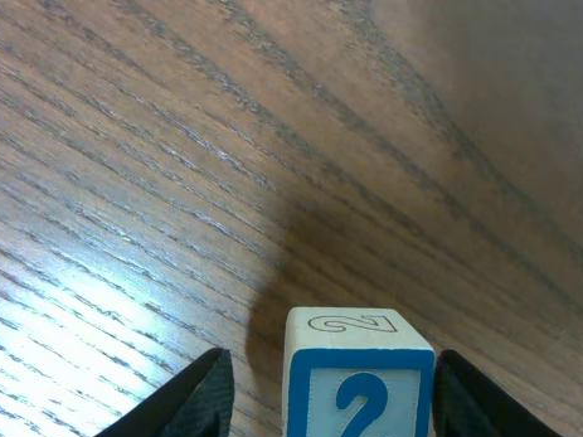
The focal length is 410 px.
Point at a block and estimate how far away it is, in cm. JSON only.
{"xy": [358, 354], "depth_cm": 8.1}
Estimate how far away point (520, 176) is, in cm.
11.7
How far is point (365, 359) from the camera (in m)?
0.08
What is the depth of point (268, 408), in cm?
11.3
